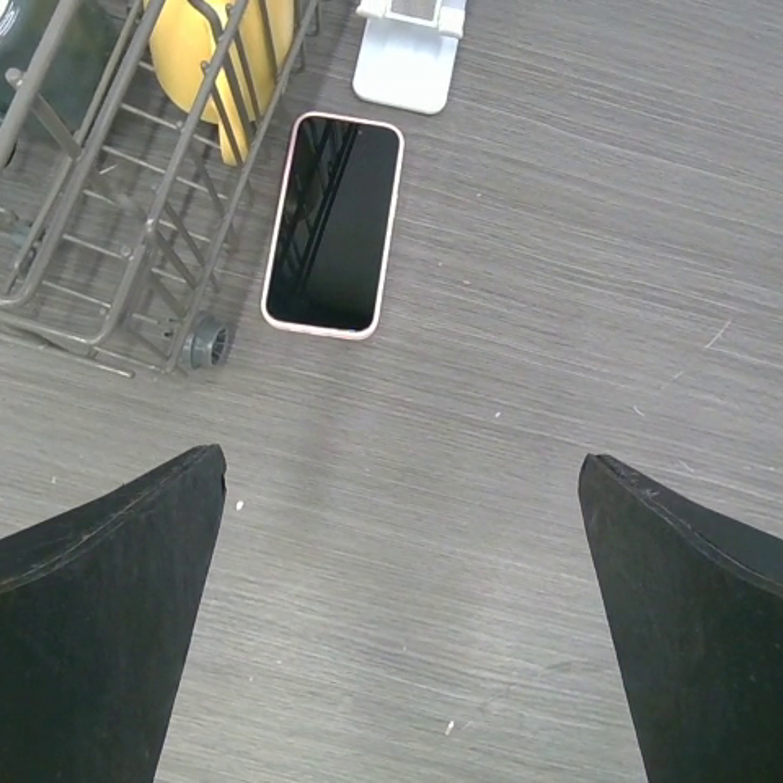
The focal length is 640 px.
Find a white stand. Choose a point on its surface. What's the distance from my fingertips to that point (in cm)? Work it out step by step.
Where the fingertips would meet: pixel (398, 468), depth ~ 14.9 cm
White stand: pixel (408, 56), depth ~ 44.5 cm
Forward = object depth - fingertip depth = 44.5 - 14.9 = 29.6 cm
Right of the fingertips ~ 0.2 cm
Down from the fingertips ~ -25.3 cm
Straight-line distance = sqrt(forward**2 + right**2 + down**2) = sqrt(29.6**2 + 0.2**2 + (-25.3)**2) = 38.9 cm
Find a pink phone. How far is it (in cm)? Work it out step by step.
Location: (333, 221)
Edges: (276, 216), (390, 236)
Apparent span = sqrt((390 - 276)**2 + (236 - 216)**2) = 116 px
Actual span ~ 7.5 cm
Depth = focal length * actual span / apparent span = 640 * 7.5 / 116 = 41.4 cm
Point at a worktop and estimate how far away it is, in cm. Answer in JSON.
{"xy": [669, 243], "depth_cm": 44.7}
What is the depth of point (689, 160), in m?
0.459
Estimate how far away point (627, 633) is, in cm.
11.7
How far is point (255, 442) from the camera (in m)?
0.402
